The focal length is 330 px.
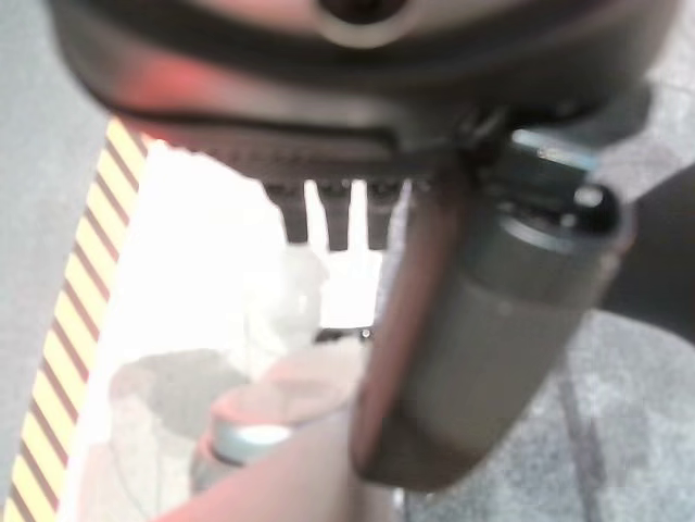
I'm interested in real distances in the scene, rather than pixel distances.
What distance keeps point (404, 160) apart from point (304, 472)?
9.2cm

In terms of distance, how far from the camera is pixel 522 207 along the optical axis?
0.05 m

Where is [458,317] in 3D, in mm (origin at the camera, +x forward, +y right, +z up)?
(58, 17, -8)

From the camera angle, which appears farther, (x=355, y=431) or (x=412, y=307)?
(x=355, y=431)

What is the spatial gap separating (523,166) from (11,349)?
2.424 feet

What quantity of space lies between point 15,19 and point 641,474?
4.200 feet

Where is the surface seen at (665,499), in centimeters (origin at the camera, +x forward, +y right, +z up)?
(49.1, 46.0, -34.4)

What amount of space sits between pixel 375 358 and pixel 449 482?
0.139 ft

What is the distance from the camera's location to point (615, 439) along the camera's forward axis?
500mm

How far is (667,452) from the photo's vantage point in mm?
502

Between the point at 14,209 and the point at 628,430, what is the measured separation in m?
1.02

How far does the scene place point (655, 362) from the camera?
52.2 cm

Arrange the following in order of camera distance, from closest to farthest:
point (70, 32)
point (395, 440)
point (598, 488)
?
point (70, 32) → point (395, 440) → point (598, 488)

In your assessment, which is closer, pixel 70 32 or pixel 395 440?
pixel 70 32

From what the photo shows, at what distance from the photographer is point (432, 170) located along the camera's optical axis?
0.06 metres

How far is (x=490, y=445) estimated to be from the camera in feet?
0.26

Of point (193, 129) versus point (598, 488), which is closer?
point (193, 129)

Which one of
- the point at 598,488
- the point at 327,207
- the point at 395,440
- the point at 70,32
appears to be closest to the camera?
the point at 70,32

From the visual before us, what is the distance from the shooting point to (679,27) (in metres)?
0.62

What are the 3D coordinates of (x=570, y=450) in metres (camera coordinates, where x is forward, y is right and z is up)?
(0.494, 0.311, -0.265)

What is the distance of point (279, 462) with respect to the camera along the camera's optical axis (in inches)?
4.10

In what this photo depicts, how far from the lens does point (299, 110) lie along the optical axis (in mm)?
50

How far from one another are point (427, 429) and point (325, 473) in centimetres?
4.1
